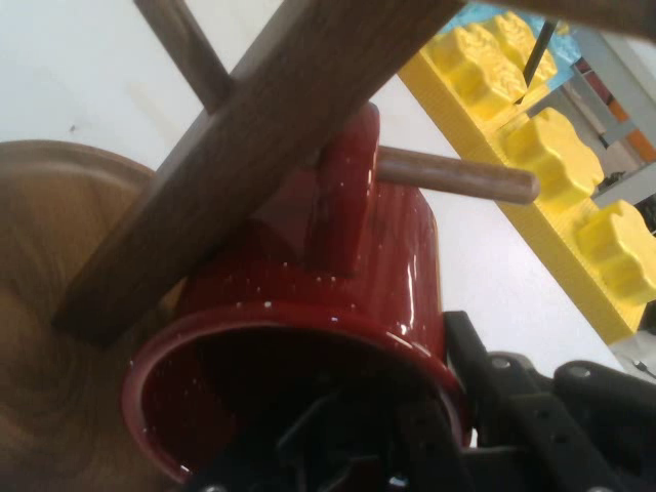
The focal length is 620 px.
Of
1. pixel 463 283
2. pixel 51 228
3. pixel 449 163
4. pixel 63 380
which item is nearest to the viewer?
pixel 449 163

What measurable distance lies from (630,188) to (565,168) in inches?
21.02

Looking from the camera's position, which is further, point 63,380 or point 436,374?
point 63,380

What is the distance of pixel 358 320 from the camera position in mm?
136

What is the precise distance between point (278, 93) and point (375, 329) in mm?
56

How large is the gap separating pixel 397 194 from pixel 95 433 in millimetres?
138

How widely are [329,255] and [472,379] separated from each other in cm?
4.3

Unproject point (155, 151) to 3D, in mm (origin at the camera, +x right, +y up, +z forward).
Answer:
(-87, 47, 313)

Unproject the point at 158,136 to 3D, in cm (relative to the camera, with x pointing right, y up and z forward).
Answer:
(-8.7, 5.6, 31.9)

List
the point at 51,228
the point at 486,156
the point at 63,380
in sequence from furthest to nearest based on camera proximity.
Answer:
the point at 486,156
the point at 51,228
the point at 63,380

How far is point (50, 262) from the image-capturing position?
24.1 cm

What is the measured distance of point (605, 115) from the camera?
235.8 cm

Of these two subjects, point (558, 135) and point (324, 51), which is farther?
point (558, 135)

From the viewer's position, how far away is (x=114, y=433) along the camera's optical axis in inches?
8.87

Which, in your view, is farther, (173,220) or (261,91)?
(173,220)

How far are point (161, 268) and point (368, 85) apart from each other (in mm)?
92

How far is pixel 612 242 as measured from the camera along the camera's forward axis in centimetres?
73.9

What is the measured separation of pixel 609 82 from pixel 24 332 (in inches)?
44.88

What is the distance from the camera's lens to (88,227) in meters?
0.258

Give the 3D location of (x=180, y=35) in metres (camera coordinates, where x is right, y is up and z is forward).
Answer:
(-0.033, 0.047, 0.139)

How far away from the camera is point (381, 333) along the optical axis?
0.445 ft

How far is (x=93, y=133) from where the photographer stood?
0.970 feet

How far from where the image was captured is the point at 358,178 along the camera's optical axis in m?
0.151
